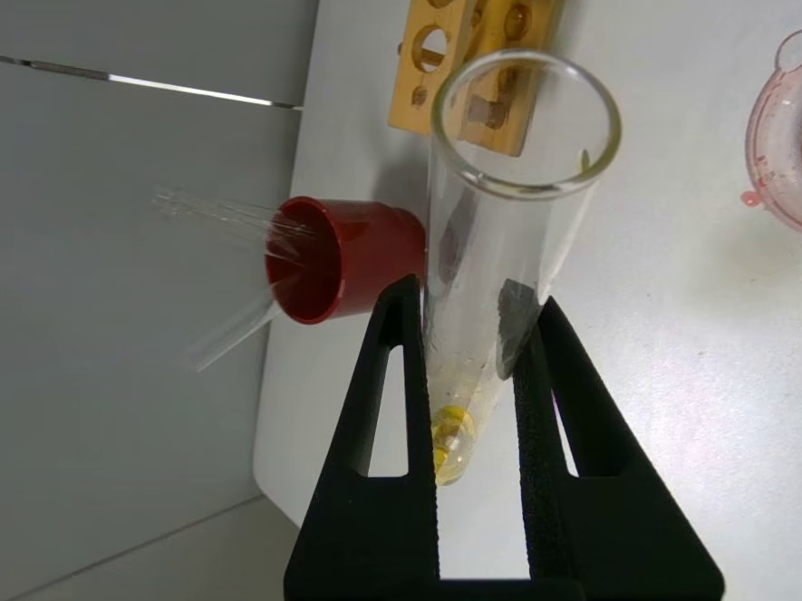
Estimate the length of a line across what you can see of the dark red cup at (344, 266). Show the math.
Physical size ≈ 7.4 cm
Endpoints: (341, 315), (349, 201)
Size in the image = √((349 − 341)² + (315 − 201)²) = 114 px
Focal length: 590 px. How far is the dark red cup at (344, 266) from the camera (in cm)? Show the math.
Distance = focal length × physical size / size in the image = 590 × 7.4 / 114 = 38.3 cm
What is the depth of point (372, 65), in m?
0.432
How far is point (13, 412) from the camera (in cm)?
42.5
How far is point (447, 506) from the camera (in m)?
0.442
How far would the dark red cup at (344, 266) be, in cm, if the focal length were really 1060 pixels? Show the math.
Distance = focal length × physical size / size in the image = 1060 × 7.4 / 114 = 68.8 cm
